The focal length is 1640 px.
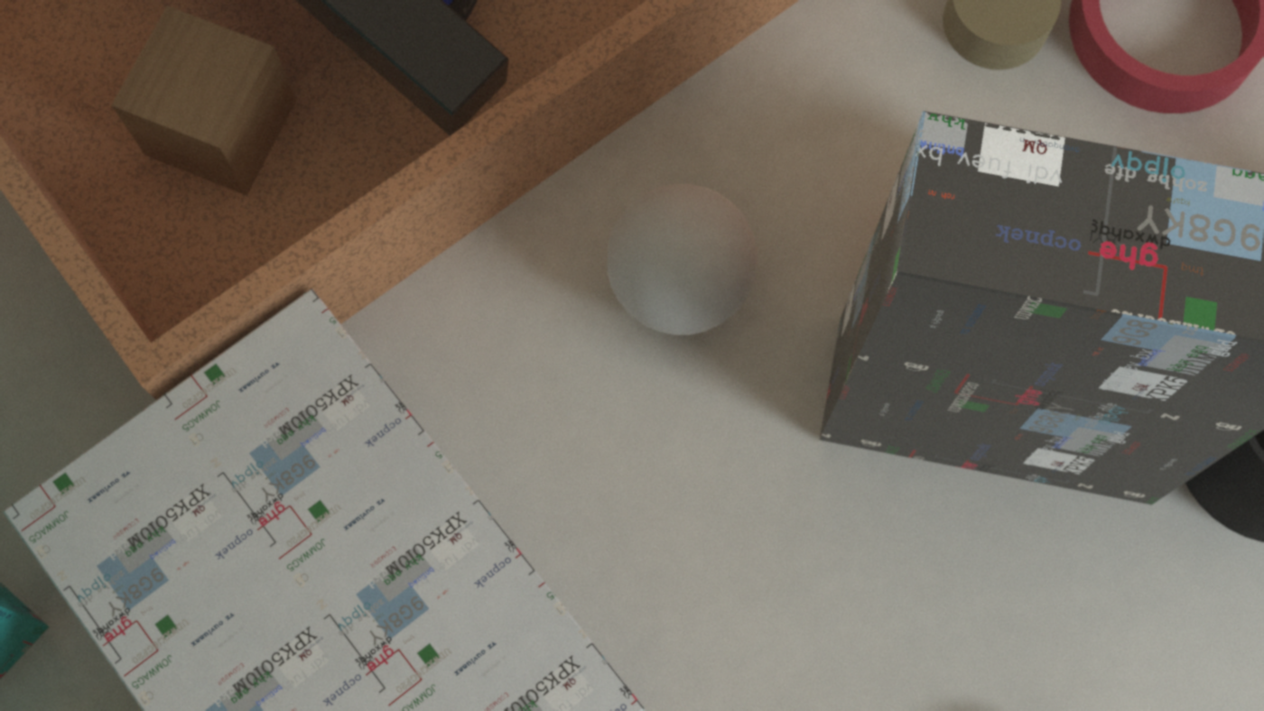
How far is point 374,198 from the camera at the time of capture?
688 mm

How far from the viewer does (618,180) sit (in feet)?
2.533

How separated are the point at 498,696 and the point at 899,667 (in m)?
0.181

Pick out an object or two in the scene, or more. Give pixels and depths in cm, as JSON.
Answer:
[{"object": "box", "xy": [1055, 312], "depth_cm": 53.2}]

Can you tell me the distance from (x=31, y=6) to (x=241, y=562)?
1.051 feet

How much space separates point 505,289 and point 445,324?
0.105 feet

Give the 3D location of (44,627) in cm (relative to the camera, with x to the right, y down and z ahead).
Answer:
(-25.2, 11.7, 70.3)

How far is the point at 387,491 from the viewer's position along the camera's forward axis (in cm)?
65.9

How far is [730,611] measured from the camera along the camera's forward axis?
2.336 feet

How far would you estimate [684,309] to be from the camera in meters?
0.701

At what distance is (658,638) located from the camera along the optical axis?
708mm

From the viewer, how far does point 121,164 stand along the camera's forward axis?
77.0 centimetres

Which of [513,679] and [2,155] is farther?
[2,155]

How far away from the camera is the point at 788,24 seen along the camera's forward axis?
0.797m

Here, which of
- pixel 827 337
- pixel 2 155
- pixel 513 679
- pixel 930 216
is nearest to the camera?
pixel 930 216

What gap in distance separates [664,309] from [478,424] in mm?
103

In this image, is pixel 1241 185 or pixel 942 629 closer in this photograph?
pixel 1241 185

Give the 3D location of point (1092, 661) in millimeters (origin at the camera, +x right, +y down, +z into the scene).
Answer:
(199, 132, 707)
